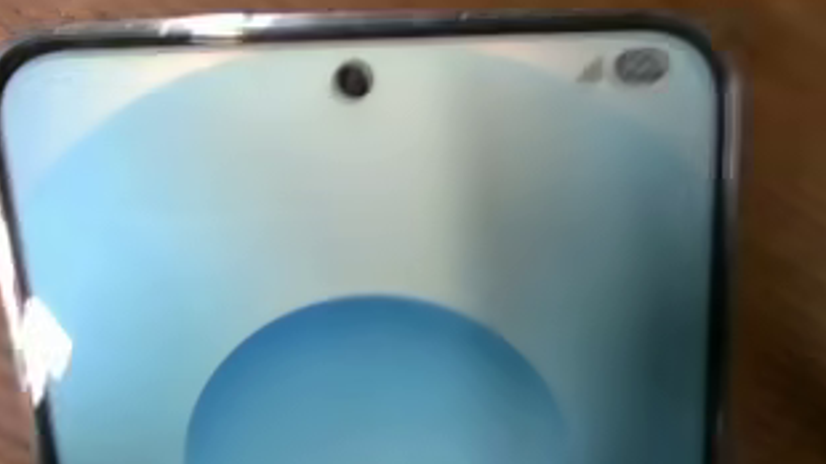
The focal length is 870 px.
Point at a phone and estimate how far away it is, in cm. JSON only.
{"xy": [358, 222], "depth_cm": 8.7}
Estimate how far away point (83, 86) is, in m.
0.084
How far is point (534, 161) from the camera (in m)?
0.087
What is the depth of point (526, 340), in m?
0.091
